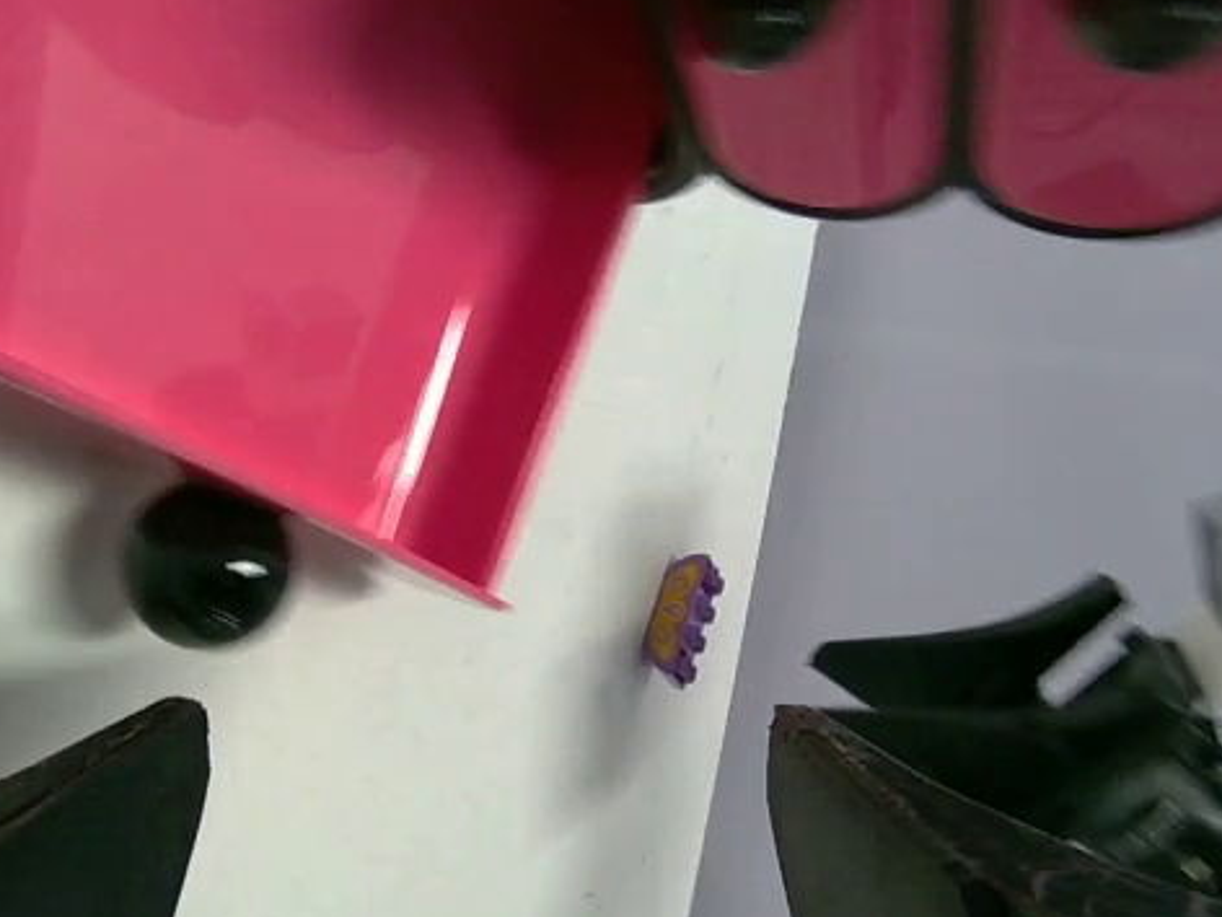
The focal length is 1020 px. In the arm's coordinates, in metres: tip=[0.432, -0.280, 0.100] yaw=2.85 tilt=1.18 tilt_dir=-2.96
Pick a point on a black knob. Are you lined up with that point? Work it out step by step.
Black knob: at (208, 555)
Going straight down, the gripper lands at: (156, 640)
Error right in the image ~ 0.007 m
Error up in the image ~ 0.015 m
Image right, in the arm's axes = (cos(yaw), sin(yaw)) = (cos(2.85), sin(2.85)) = (-0.958, 0.287)
Image up, in the arm's axes = (-sin(yaw), cos(yaw)) = (-0.287, -0.958)
Move = error right * image right + error up * image up = 0.007 * (-0.958, 0.287) + 0.015 * (-0.287, -0.958) = (-0.011, -0.012) m
Target = tip + move = (0.432, -0.280) + (-0.011, -0.012) = (0.421, -0.292) m
Length of the move = sqrt((-0.011)**2 + (-0.012)**2) = 0.016 m
Lined up (within 0.02 m)? 0.016 < 0.02, so yes
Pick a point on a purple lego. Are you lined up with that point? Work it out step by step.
Purple lego: at (689, 586)
Going straight down, the gripper lands at: (156, 640)
Error right in the image ~ 0.330 m
Error up in the image ~ -0.124 m (as if seen from straight overhead; perspective puts the point's pixel above the landing spot)
Image right, in the arm's axes = (cos(yaw), sin(yaw)) = (cos(2.85), sin(2.85)) = (-0.958, 0.287)
Image up, in the arm's axes = (-sin(yaw), cos(yaw)) = (-0.287, -0.958)
Move = error right * image right + error up * image up = 0.330 * (-0.958, 0.287) + (-0.124) * (-0.287, -0.958) = (-0.281, 0.214) m
Target = tip + move = (0.432, -0.280) + (-0.281, 0.214) = (0.151, -0.066) m
Length of the move = sqrt((-0.281)**2 + 0.214**2) = 0.353 m
Lined up (within 0.02 m)? 0.353 >= 0.02, so no
